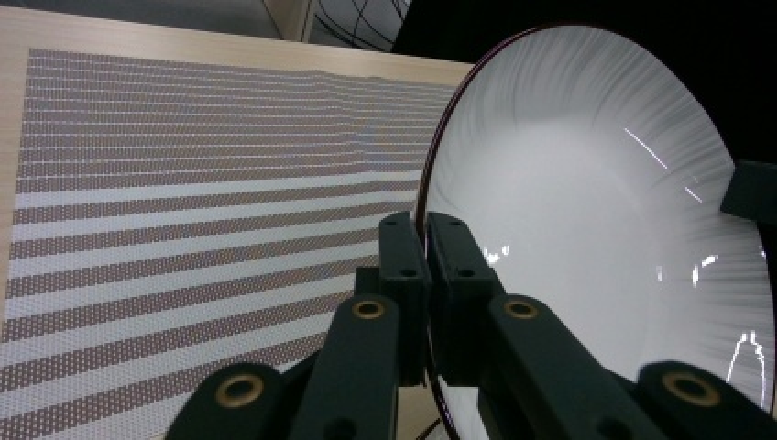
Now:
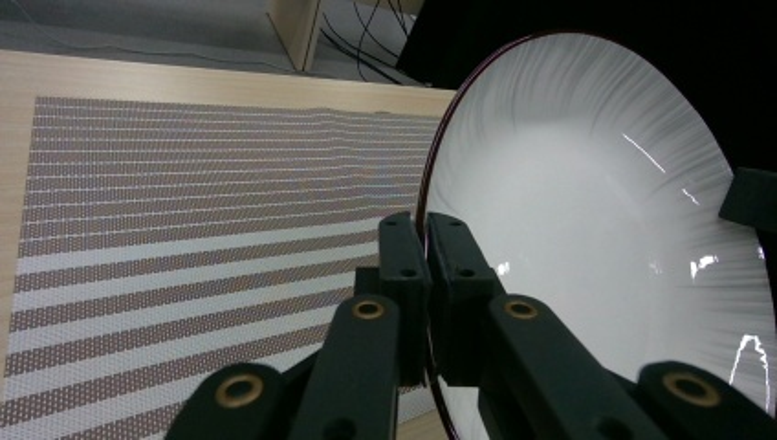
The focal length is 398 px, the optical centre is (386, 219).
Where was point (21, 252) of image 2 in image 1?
[18, 189]
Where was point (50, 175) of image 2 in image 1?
[45, 121]
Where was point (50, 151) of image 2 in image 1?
[44, 99]
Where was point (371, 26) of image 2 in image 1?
[365, 11]
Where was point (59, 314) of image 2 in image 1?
[58, 247]
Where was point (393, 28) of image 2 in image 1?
[388, 13]
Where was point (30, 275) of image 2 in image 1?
[28, 211]
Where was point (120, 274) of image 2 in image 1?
[117, 213]
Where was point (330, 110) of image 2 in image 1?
[325, 73]
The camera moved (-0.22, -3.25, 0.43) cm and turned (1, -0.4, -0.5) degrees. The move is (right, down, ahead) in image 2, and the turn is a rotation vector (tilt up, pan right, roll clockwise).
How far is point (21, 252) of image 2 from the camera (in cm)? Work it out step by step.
Match in image 1: (18, 189)
Lens distortion: small
Corrected for the turn = (18, 189) rotated by (-1, 0.4, 0.5) degrees = (24, 193)
Disparity in y = 193 - 252 = -59 px
Pixels from centre = 193 - 219 = -26 px
Depth = (focal length · move down - pixels from centre · move ahead) / disparity = (398 · (-3.25) - (-26) · 0.43) / (-59) = (-1293.5 - (-11.18)) / (-59) = -1282.32 / (-59) = 21.7 cm
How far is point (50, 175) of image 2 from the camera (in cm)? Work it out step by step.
Match in image 1: (45, 121)
Lens distortion: small
Corrected for the turn = (45, 121) rotated by (-1, 0.4, 0.5) degrees = (52, 126)
Disparity in y = 126 - 175 = -49 px
Pixels from centre = 126 - 219 = -93 px
Depth = (focal length · move down - pixels from centre · move ahead) / disparity = (398 · (-3.25) - (-93) · 0.43) / (-49) = (-1293.5 - (-39.99)) / (-49) = -1253.51 / (-49) = 25.6 cm
